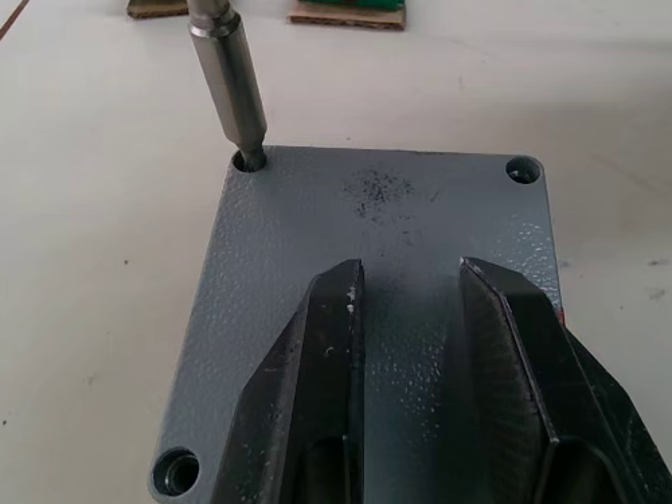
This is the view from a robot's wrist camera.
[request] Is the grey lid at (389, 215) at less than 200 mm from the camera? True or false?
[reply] True.
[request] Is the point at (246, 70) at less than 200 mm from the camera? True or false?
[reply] True.
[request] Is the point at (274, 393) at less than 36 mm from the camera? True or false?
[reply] False.
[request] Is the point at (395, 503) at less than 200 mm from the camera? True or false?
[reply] True.
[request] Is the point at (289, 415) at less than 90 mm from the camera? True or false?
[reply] True.
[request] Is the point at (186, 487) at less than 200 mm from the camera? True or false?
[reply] True.
